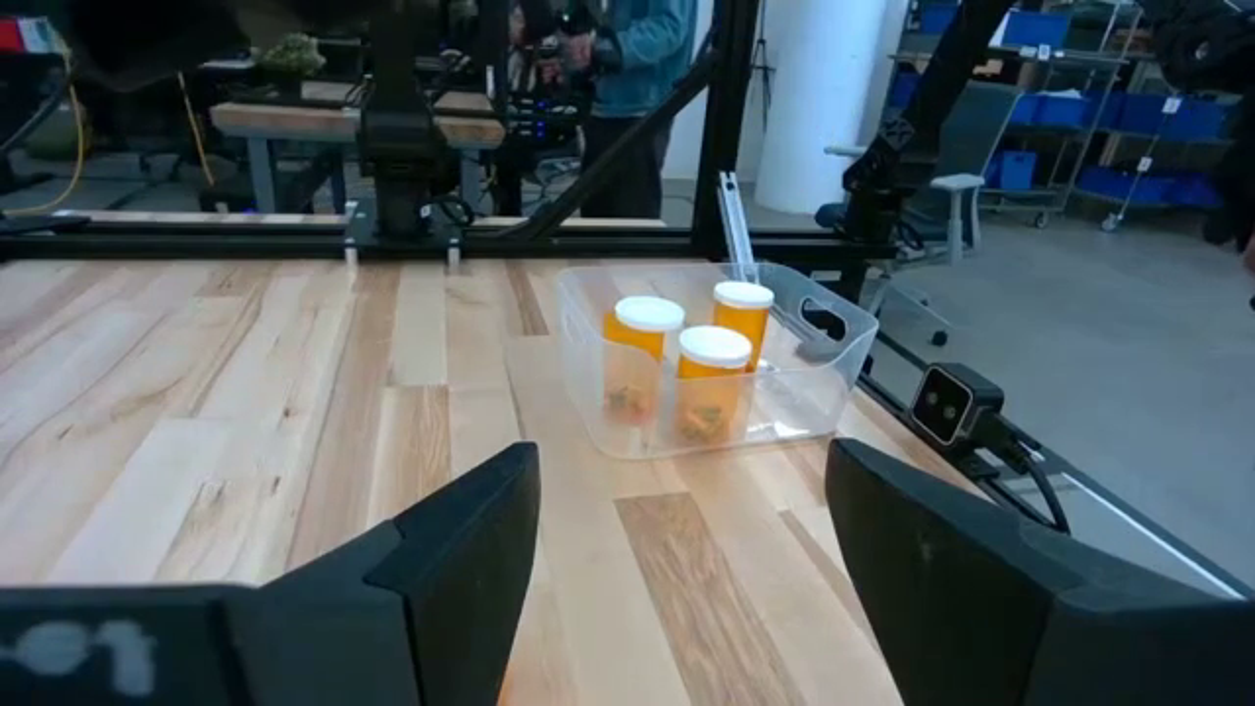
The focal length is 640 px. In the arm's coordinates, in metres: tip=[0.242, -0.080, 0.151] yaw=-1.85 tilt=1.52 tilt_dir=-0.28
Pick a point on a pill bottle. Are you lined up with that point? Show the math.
Pill bottle: at (742, 297)
Spot straight below the gripper: below the picture
Gap right in the picture ≈ 0.068 m
Gap up in the picture ≈ 0.321 m
Picture right, in the arm's axes = (cos(yaw), sin(yaw)) = (cos(-1.85), sin(-1.85)) = (-0.276, -0.961)
Picture up, in the arm's axes = (-sin(yaw), cos(yaw)) = (0.961, -0.276)
Move = gap right × picture right + gap up × picture up = 0.068 × (-0.276, -0.961) + 0.321 × (0.961, -0.276) = (0.290, -0.154) m
Target = tip + move = (0.242, -0.080) + (0.290, -0.154) = (0.532, -0.234) m
Distance to move = √(0.290² + (-0.154)²) = 0.328 m
Lined up (within 0.02 m)? 0.328 ≥ 0.02, so no
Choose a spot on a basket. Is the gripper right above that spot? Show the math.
Basket: at (795, 395)
Spot straight below the gripper: below the picture
Gap right in the picture ≈ 0.105 m
Gap up in the picture ≈ 0.280 m
Picture right, in the arm's axes = (cos(yaw), sin(yaw)) = (cos(-1.85), sin(-1.85)) = (-0.276, -0.961)
Picture up, in the arm's axes = (-sin(yaw), cos(yaw)) = (0.961, -0.276)
Move = gap right × picture right + gap up × picture up = 0.105 × (-0.276, -0.961) + 0.280 × (0.961, -0.276) = (0.240, -0.178) m
Target = tip + move = (0.242, -0.080) + (0.240, -0.178) = (0.482, -0.258) m
Distance to move = √(0.240² + (-0.178)²) = 0.299 m
Lined up (within 0.02 m)? 0.299 ≥ 0.02, so no
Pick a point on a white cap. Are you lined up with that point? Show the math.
White cap: at (716, 346)
Spot straight below the gripper: below the picture
Gap right in the picture ≈ 0.048 m
Gap up in the picture ≈ 0.275 m
Picture right, in the arm's axes = (cos(yaw), sin(yaw)) = (cos(-1.85), sin(-1.85)) = (-0.276, -0.961)
Picture up, in the arm's axes = (-sin(yaw), cos(yaw)) = (0.961, -0.276)
Move = gap right × picture right + gap up × picture up = 0.048 × (-0.276, -0.961) + 0.275 × (0.961, -0.276) = (0.251, -0.122) m
Target = tip + move = (0.242, -0.080) + (0.251, -0.122) = (0.493, -0.202) m
Distance to move = √(0.251² + (-0.122)²) = 0.279 m
Lined up (within 0.02 m)? 0.279 ≥ 0.02, so no
